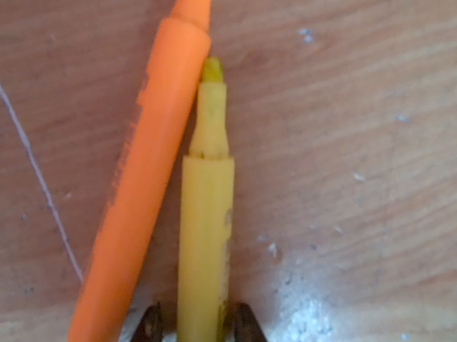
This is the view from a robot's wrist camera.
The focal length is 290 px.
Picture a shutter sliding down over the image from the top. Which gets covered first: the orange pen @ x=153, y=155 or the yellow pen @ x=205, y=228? The orange pen
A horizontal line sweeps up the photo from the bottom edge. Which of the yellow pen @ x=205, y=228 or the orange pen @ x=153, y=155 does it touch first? The yellow pen
